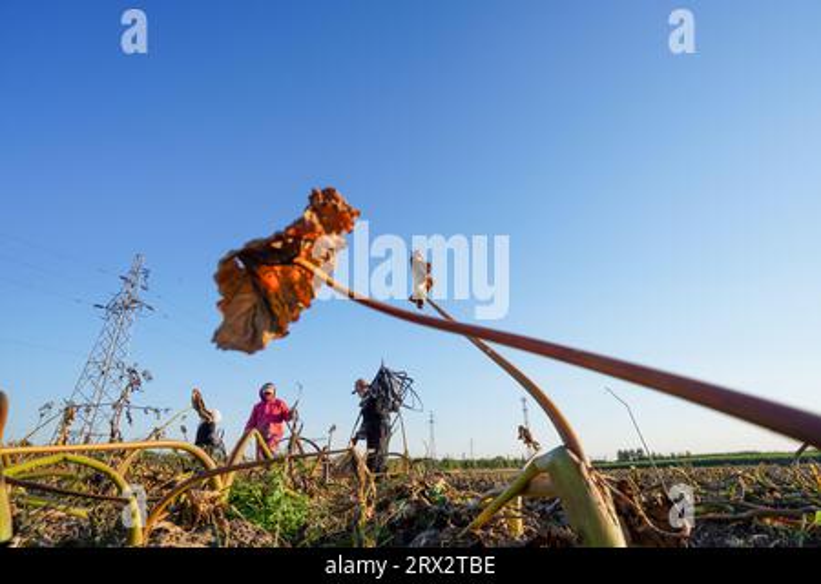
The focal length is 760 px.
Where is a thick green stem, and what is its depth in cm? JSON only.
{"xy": [582, 499], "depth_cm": 96.3}
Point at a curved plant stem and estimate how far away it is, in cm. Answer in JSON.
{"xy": [212, 475], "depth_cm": 123.1}
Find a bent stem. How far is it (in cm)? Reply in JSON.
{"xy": [530, 387], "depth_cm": 110.3}
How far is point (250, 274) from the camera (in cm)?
112.2
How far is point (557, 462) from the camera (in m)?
1.00
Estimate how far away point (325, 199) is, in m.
1.14
